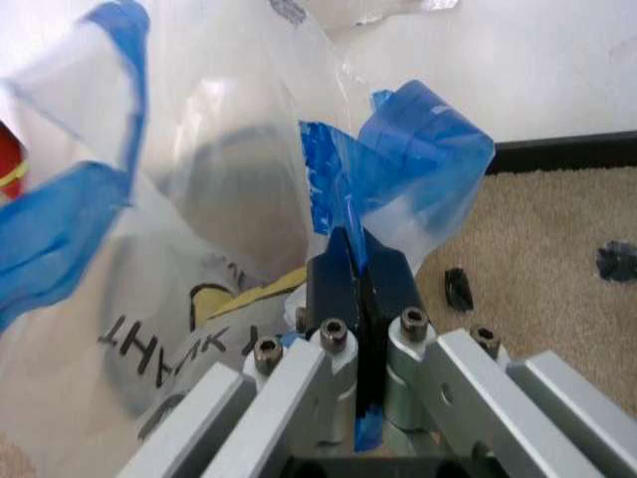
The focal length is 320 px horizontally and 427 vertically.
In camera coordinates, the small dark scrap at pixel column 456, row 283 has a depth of 48.1 cm.
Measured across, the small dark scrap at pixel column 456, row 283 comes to 3.3 cm.
